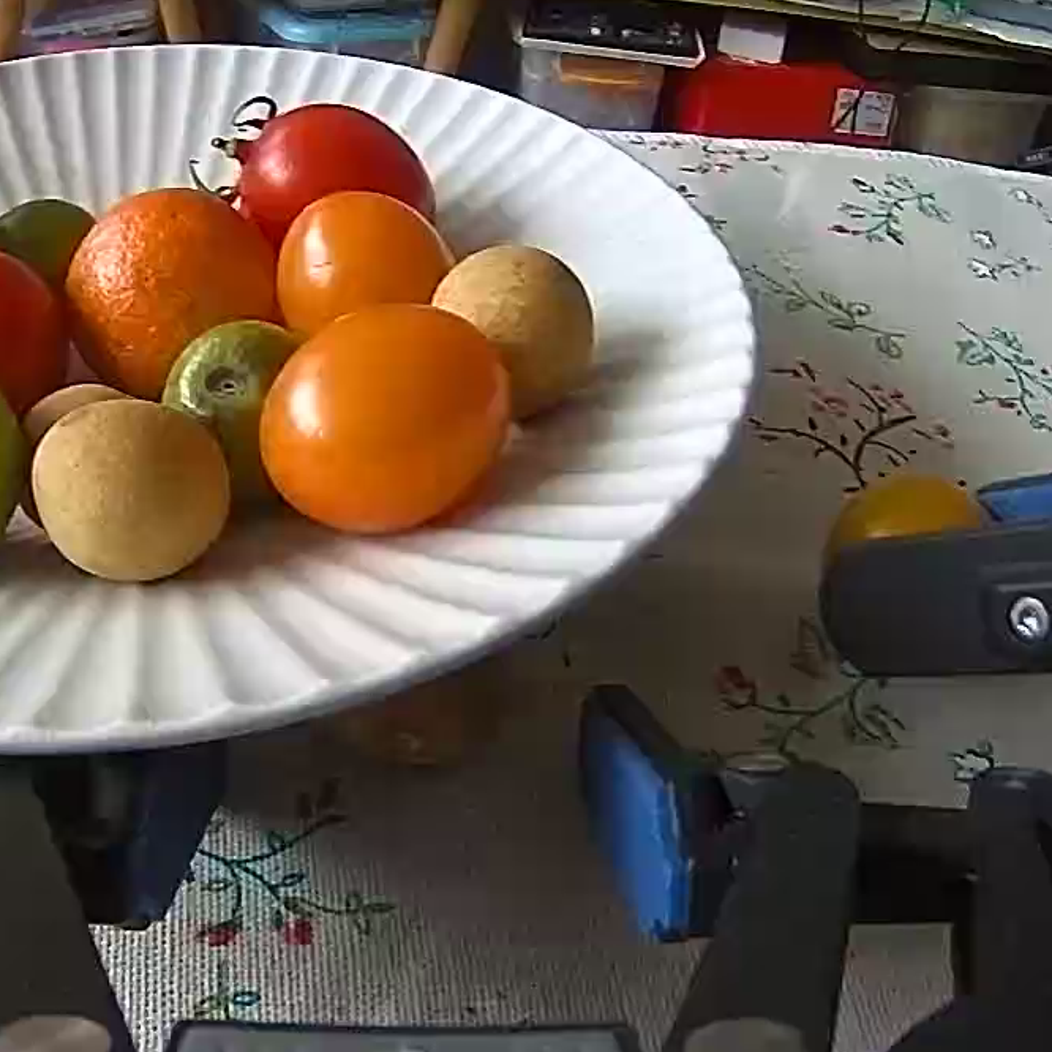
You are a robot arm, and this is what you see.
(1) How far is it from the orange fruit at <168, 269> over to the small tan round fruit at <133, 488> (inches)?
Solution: I'd say 2.1 in.
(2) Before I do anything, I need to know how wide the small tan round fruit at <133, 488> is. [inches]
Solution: Approximately 1.0 in.
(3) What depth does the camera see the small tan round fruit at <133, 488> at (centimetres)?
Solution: 14.9 cm, roughly.
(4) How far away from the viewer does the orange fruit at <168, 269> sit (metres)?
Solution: Approximately 0.190 m.
